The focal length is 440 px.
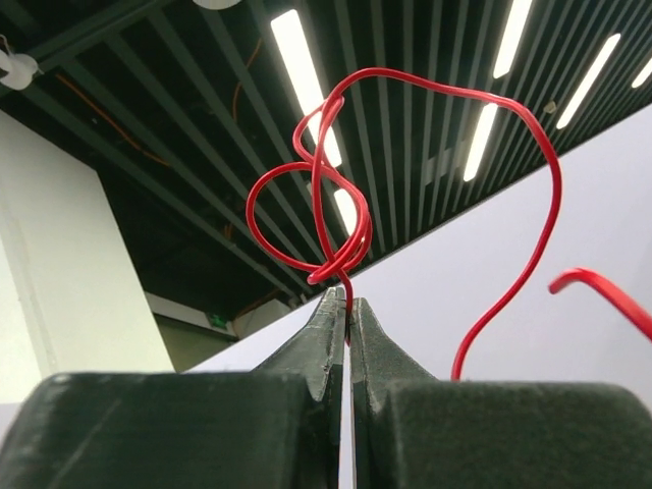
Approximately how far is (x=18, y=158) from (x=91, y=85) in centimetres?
32.8

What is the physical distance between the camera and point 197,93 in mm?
1783

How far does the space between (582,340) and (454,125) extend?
8.232 ft

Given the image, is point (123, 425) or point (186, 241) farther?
point (186, 241)

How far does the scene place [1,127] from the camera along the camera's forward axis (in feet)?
4.33

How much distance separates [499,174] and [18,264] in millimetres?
3867

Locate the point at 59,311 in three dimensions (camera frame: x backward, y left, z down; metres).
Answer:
(-1.079, 0.636, 0.160)

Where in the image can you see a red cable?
(320,203)

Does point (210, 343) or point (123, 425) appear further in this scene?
point (210, 343)

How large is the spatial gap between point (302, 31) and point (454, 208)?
2.92m

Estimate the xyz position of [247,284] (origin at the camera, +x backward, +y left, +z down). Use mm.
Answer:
(-3661, 644, 331)

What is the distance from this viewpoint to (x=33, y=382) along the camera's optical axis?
0.91 meters

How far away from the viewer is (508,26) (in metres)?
2.26

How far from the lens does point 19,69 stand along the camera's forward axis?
3.861 ft

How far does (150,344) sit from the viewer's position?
4.513 feet

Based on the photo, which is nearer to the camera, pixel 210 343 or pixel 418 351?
pixel 418 351

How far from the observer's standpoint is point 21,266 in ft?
3.45

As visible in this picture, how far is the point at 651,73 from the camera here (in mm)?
3657
